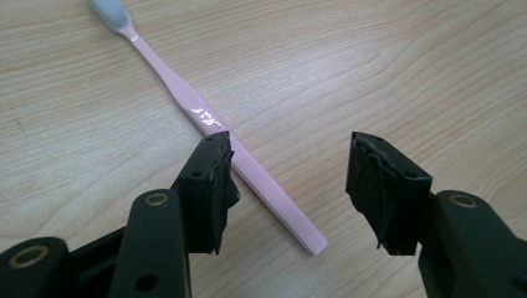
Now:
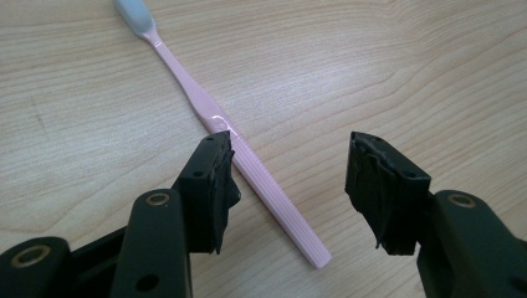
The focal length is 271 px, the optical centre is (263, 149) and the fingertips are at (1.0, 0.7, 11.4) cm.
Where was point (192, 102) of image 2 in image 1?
[174, 95]
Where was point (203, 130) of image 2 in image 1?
[187, 123]
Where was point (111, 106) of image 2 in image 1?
[91, 104]
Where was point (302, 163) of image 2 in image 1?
[292, 149]
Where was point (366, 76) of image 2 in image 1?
[351, 57]
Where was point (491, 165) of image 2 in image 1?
[487, 139]
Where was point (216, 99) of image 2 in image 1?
[199, 91]
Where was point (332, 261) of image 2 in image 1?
[329, 246]
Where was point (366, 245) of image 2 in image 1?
[362, 228]
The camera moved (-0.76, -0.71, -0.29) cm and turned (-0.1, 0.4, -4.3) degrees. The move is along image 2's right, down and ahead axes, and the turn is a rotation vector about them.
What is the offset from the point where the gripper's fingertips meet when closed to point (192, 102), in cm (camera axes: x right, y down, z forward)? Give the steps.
Same point in image 1: (174, 95)
Lens distortion: small
Without the rotation = (174, 95) rotated by (0.1, -0.4, 4.3) degrees = (176, 88)
Parallax in x = 176 - 192 = -16 px
Pixels from centre = 176 - 263 = -87 px
Depth = (focal length · move right - pixels from centre · move ahead) / parallax = (271 · (-0.76) - (-87) · (-0.29)) / (-16) = (-205.96 - 25.23) / (-16) = -231.19 / (-16) = 14.4 cm
Right of the camera = (x - centre x) · depth / focal length = (192 - 263) · 14.4 / 271 = -3.8 cm
Down from the camera = (y - centre y) · depth / focal length = (102 - 149) · 14.4 / 271 = -2.5 cm
Offset = (right, down, depth) - fingertips = (-3.8, -2.5, 14.4) - (1.0, 0.7, 11.4) = (-4.8, -3.2, 3.0) cm
Between the fingers? no
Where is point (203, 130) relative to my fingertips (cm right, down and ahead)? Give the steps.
Same point in image 1: (187, 123)
Lens distortion: small
Without the rotation = (187, 123) rotated by (0.1, -0.4, 4.3) degrees = (187, 117)
Parallax in x = 187 - 203 = -16 px
Pixels from centre = 187 - 263 = -76 px
Depth = (focal length · move right - pixels from centre · move ahead) / parallax = (271 · (-0.76) - (-76) · (-0.29)) / (-16) = (-205.96 - 22.04) / (-16) = -228 / (-16) = 14.2 cm
Right of the camera = (x - centre x) · depth / focal length = (203 - 263) · 14.2 / 271 = -3.1 cm
Down from the camera = (y - centre y) · depth / focal length = (130 - 149) · 14.2 / 271 = -1.0 cm
Offset = (right, down, depth) - fingertips = (-3.1, -1.0, 14.2) - (1.0, 0.7, 11.4) = (-4.1, -1.7, 2.8) cm
Between the fingers? no
